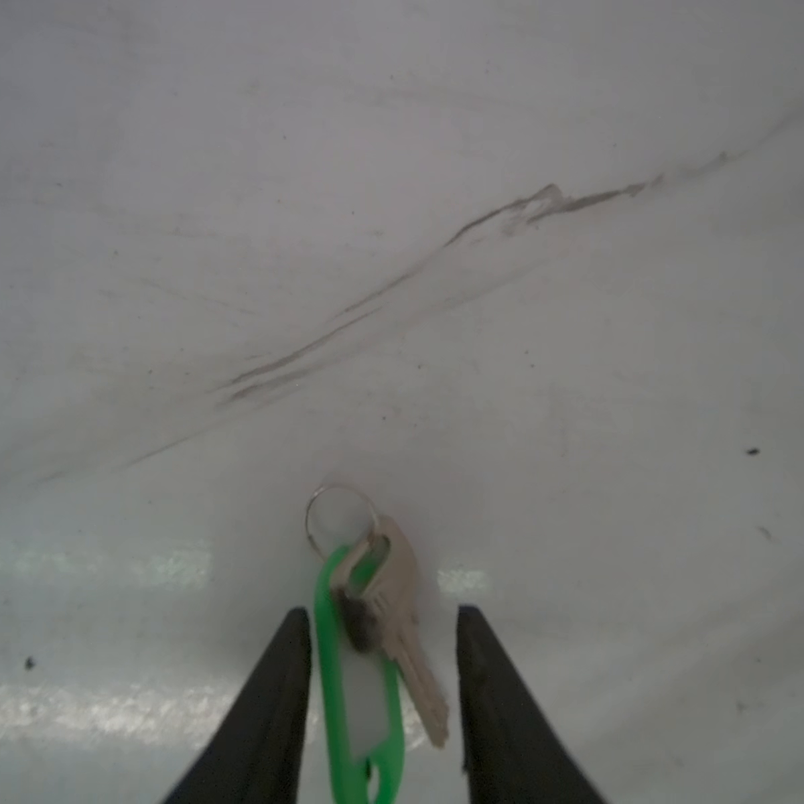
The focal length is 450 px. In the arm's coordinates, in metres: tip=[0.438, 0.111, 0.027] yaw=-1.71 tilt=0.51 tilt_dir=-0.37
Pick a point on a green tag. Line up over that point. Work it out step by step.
Green tag: pixel (386, 758)
Where the gripper would land: (373, 629)
Gap right in the picture ~ 0.003 m
Gap up in the picture ~ -0.029 m
Picture right, in the arm's axes = (cos(yaw), sin(yaw)) = (cos(-1.71), sin(-1.71)) = (-0.139, -0.990)
Picture up, in the arm's axes = (-sin(yaw), cos(yaw)) = (0.990, -0.139)
Move = gap right * picture right + gap up * picture up = 0.003 * (-0.139, -0.990) + (-0.029) * (0.990, -0.139) = (-0.029, 0.001) m
Target = tip + move = (0.438, 0.111) + (-0.029, 0.001) = (0.409, 0.112) m
Length of the move = sqrt((-0.029)**2 + 0.001**2) = 0.029 m
Lined up to begin with (within 0.02 m)? 0.029 >= 0.02, so no
